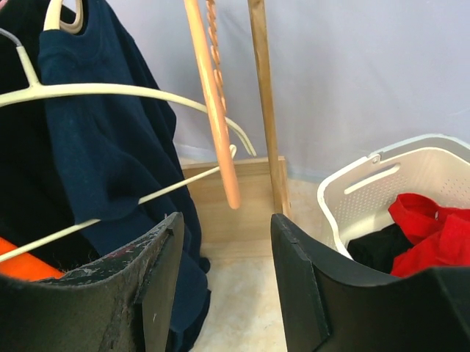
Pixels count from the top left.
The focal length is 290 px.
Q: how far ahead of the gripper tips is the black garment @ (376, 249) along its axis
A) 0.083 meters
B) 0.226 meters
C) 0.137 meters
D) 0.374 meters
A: C
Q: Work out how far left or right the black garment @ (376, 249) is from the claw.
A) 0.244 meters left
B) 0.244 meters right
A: B
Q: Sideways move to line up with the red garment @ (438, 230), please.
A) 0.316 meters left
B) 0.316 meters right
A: B
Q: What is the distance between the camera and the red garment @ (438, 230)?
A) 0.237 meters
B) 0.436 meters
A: B
